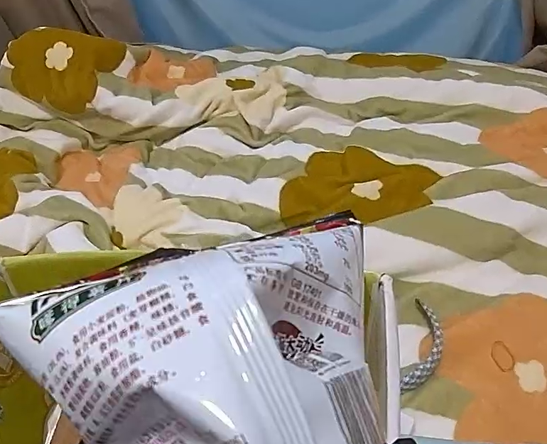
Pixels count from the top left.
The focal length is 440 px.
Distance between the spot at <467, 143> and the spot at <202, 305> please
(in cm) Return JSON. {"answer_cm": 79.6}
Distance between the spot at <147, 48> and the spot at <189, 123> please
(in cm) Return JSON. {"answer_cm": 30.9}
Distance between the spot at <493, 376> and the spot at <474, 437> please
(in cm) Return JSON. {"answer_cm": 8.3}
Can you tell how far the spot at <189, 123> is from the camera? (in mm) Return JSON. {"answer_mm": 897}
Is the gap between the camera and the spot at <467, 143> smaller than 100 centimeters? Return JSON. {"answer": true}
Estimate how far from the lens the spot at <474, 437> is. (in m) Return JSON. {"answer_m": 0.380}
